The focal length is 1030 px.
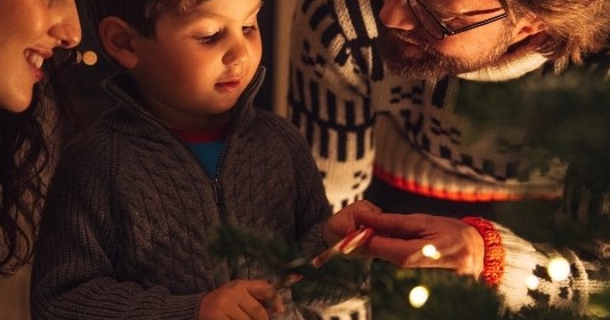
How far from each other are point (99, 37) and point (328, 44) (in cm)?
35

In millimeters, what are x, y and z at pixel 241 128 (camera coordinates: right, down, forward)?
(-73, -36, 1192)

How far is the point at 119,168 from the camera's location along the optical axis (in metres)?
1.13

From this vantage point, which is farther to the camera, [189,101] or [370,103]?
[370,103]

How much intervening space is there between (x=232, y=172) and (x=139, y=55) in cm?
17

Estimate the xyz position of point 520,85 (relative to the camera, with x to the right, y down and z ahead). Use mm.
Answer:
(119, -41, 573)

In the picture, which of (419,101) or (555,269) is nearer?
(555,269)

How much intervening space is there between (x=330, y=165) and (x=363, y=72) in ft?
0.45

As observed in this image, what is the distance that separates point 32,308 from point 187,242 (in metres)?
0.18

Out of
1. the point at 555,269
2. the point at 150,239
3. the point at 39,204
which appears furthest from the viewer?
the point at 39,204

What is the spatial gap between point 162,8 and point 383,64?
15.3 inches

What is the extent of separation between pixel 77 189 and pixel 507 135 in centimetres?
65

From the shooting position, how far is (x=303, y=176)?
48.8 inches

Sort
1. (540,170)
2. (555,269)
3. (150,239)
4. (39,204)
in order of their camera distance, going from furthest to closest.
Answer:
(39,204)
(150,239)
(555,269)
(540,170)

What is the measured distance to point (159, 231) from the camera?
1.12 metres

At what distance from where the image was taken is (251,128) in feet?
3.98

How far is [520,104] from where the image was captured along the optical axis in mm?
552

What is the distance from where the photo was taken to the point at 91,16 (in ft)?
4.02

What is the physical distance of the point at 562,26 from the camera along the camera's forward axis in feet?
4.06

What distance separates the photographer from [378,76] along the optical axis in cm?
143

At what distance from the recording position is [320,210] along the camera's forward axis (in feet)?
4.07

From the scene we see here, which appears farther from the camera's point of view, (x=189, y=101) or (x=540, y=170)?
(x=189, y=101)

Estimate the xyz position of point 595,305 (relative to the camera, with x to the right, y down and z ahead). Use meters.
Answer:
(0.16, 0.08, 0.57)
